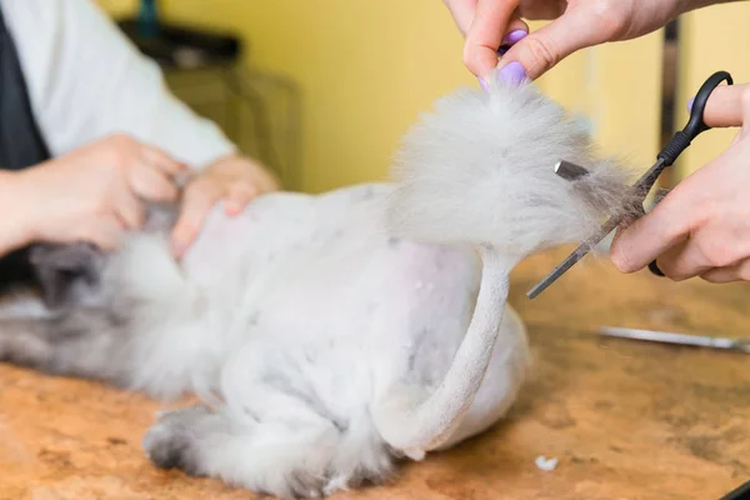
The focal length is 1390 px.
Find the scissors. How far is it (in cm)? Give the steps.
Pixel: (641, 181)
Edges: (531, 296), (729, 74)
Size in pixels = √((729 - 531)² + (296 - 74)²) = 297 px
True size ≈ 17.0 cm
Distance from the camera = focal length · true size / size in pixels = 1390 · 17.0 / 297 = 79.6 cm
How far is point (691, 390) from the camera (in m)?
1.045
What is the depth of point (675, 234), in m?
0.811
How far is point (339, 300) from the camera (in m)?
0.961
